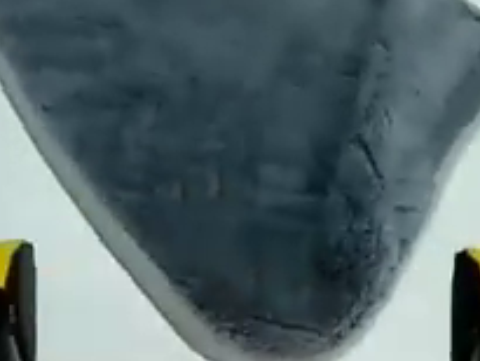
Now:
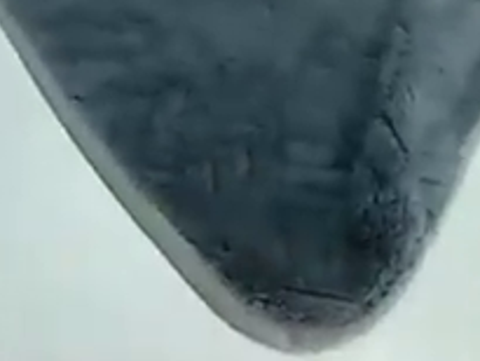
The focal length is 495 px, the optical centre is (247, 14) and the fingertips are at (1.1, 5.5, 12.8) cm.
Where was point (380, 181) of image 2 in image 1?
[354, 210]
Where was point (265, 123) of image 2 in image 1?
[237, 141]
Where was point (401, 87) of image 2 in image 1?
[379, 111]
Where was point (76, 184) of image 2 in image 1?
[42, 198]
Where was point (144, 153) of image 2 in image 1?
[112, 171]
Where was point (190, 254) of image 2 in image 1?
[159, 278]
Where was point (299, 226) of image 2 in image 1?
[269, 251]
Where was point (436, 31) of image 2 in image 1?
[416, 50]
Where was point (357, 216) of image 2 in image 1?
[329, 247]
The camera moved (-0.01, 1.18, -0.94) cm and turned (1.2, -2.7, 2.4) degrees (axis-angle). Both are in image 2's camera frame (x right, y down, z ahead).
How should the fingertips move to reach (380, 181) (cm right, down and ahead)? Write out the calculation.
In image 1: (354, 210)
Lens distortion: large, but it mostly cancels out here
Without the rotation = (354, 210) rotated by (-1.2, 2.7, -2.4) degrees = (388, 219)
Disparity in y = 219 − 181 = 38 px
Pixels from centre = 219 − 14 = 205 px
Depth = (focal length × move down − pixels from centre × move ahead) ÷ disparity = (495 × 1.18 − 205 × (-0.94)) ÷ 38 = (584.1 − (-192.7)) ÷ 38 = 776.8 ÷ 38 = 20.4 cm
Right of the camera ≈ 5.9 cm
Down from the camera ≈ 7.3 cm
From the fingertips = (right, down, depth) − fingertips = (5.9, 7.3, 20.4) − (1.1, 5.5, 12.8) = (4.8, 1.8, 7.6) cm
If I closed now, would that point be between the fingertips? no
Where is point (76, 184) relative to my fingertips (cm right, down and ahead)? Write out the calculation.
In image 1: (42, 198)
Lens distortion: too large to triangulate
Depth ≈ 19.5 cm
Right of the camera ≈ -7.4 cm
Down from the camera ≈ 7.3 cm
From the fingertips = (right, down, depth) − fingertips = (-7.4, 7.3, 19.5) − (1.1, 5.5, 12.8) = (-8.5, 1.8, 6.7) cm
If I closed now, would that point be between the fingertips? no
